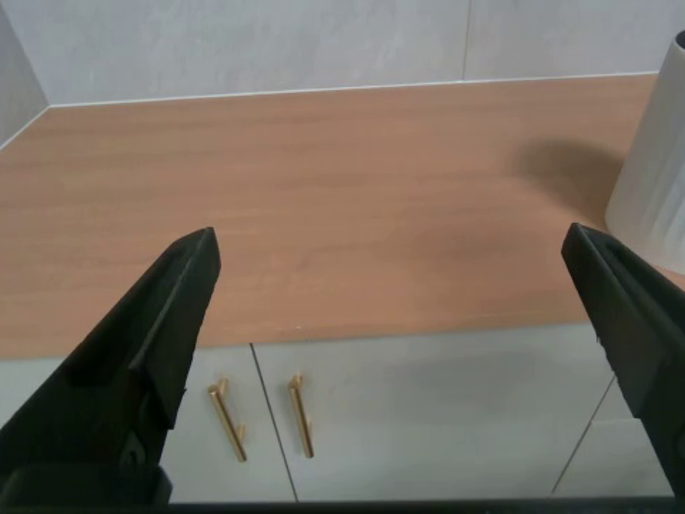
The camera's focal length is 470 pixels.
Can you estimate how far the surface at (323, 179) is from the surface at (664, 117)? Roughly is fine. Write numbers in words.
Thirty-nine centimetres.
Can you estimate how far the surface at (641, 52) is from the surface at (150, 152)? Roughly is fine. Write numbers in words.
Ninety-two centimetres.
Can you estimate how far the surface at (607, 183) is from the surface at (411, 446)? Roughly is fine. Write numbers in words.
Forty-three centimetres.
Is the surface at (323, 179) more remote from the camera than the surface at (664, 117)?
Yes.
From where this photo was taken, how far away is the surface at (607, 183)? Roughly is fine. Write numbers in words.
Fifty-nine centimetres.
